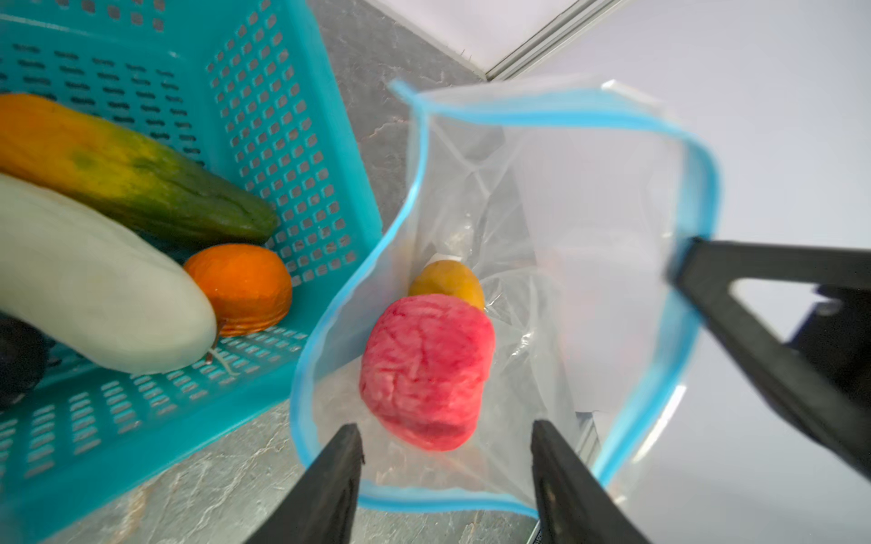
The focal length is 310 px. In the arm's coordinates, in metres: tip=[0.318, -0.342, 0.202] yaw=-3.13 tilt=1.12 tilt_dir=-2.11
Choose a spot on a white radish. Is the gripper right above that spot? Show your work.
White radish: pixel (89, 284)
Where the gripper would land: (239, 426)
Error right in the picture ≈ -0.089 m
Error up in the picture ≈ 0.055 m
Picture right, in the arm's axes = (cos(yaw), sin(yaw)) = (cos(-3.13), sin(-3.13)) = (-1.000, -0.012)
Picture up, in the arm's axes = (-sin(yaw), cos(yaw)) = (0.012, -1.000)
Move = error right · picture right + error up · picture up = -0.089 · (-1.000, -0.012) + 0.055 · (0.012, -1.000) = (0.090, -0.054) m
New position = tip + move = (0.318, -0.342) + (0.090, -0.054) = (0.408, -0.396) m
Length of the move = √(0.090² + (-0.054)²) = 0.105 m
Lined up (within 0.02 m)? 0.105 ≥ 0.02, so no
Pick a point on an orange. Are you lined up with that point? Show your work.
Orange: pixel (240, 274)
Where the gripper would land: (239, 426)
Error right in the picture ≈ -0.036 m
Error up in the picture ≈ 0.076 m
Picture right, in the arm's axes = (cos(yaw), sin(yaw)) = (cos(-3.13), sin(-3.13)) = (-1.000, -0.012)
Picture up, in the arm's axes = (-sin(yaw), cos(yaw)) = (0.012, -1.000)
Move = error right · picture right + error up · picture up = -0.036 · (-1.000, -0.012) + 0.076 · (0.012, -1.000) = (0.037, -0.076) m
New position = tip + move = (0.318, -0.342) + (0.037, -0.076) = (0.355, -0.418) m
Length of the move = √(0.037² + (-0.076)²) = 0.085 m
Lined up (within 0.02 m)? 0.085 ≥ 0.02, so no
